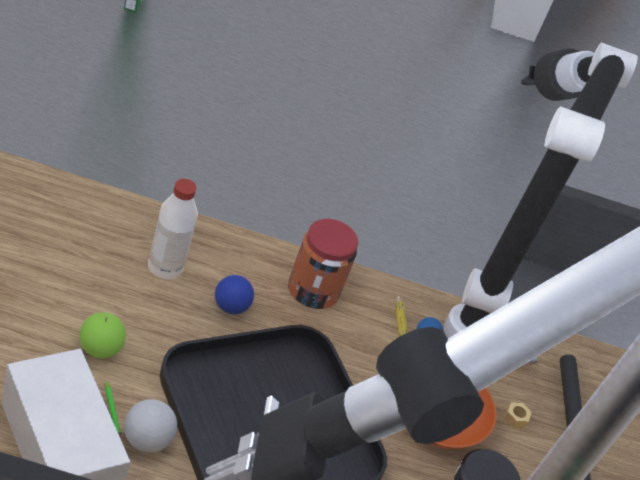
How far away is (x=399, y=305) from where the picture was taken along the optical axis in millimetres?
1872

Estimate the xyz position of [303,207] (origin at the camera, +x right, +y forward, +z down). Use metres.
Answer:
(-0.043, 3.237, -0.084)

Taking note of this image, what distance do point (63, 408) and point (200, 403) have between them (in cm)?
21.9

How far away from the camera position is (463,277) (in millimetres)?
3209

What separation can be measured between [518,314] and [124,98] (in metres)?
2.460

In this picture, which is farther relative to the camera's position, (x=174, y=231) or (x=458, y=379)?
(x=174, y=231)

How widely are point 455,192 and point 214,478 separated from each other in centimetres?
237.4

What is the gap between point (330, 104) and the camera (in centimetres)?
356.6

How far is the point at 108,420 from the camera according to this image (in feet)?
4.954

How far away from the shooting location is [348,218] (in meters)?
3.252

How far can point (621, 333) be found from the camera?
321.5 centimetres

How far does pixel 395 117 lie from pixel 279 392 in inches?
78.41

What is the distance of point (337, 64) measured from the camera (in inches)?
146.01

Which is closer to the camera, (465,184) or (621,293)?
(621,293)

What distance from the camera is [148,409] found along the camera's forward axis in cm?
155.9

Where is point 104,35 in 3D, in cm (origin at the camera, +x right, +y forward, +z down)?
(-60.8, 352.1, -57.7)

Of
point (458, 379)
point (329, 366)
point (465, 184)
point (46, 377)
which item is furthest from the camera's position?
point (465, 184)

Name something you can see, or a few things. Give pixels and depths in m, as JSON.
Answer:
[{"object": "nut", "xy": [519, 411], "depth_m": 1.795}, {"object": "jar", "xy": [323, 263], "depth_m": 1.768}]
